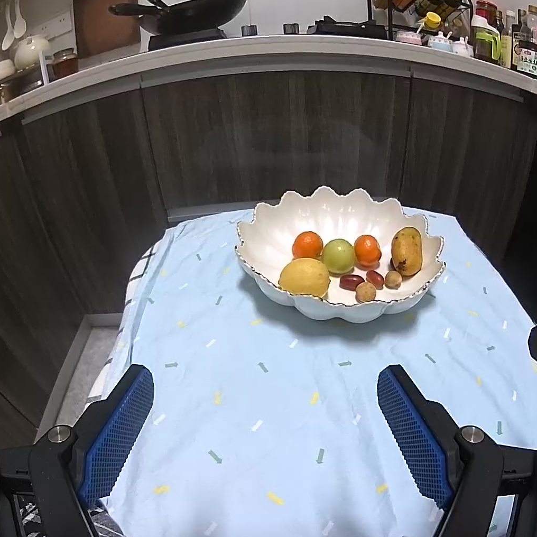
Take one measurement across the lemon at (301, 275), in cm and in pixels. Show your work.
True size ≈ 5.9 cm
Endpoints: (280, 273), (329, 279)
Apparent size = √((329 - 280)² + (279 - 273)²) = 49 px
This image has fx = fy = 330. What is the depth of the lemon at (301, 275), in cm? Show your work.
Distance = focal length · true size / apparent size = 330 · 5.9 / 49 = 39.7 cm
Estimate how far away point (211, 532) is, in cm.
20.3
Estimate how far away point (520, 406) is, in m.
0.252
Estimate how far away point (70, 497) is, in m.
0.048
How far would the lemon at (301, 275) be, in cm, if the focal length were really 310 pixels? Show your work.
Distance = focal length · true size / apparent size = 310 · 5.9 / 49 = 37.3 cm
